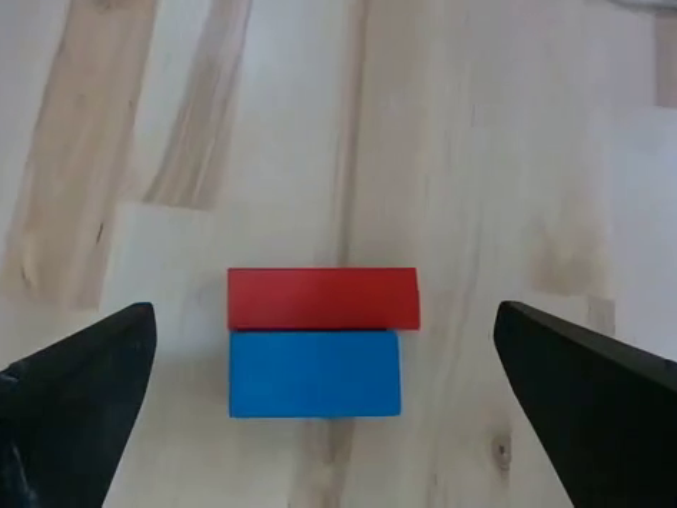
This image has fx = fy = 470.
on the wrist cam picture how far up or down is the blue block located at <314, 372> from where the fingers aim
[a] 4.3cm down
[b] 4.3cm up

[a] 4.3cm down

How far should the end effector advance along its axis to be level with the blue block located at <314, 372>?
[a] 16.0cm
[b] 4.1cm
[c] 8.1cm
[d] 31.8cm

[b] 4.1cm

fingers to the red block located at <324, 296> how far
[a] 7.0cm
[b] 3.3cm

[a] 7.0cm

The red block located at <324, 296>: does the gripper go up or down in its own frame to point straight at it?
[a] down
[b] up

[a] down

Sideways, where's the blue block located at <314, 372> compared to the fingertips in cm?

0.3cm to the left

